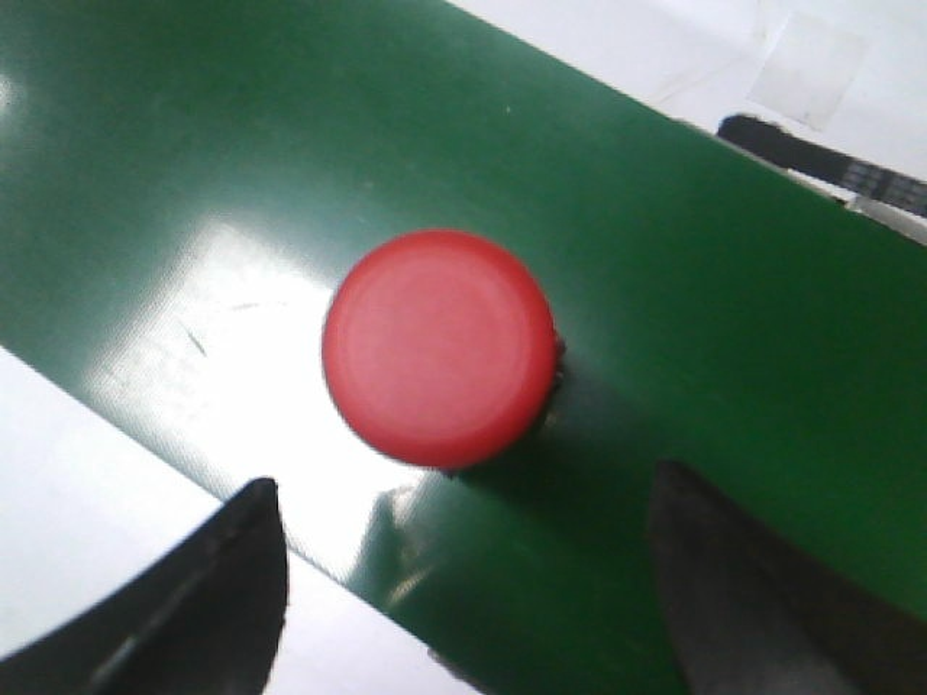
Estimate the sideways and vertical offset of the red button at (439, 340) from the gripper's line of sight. Left by 0.6 cm, up by 3.4 cm
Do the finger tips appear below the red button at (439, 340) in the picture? Yes
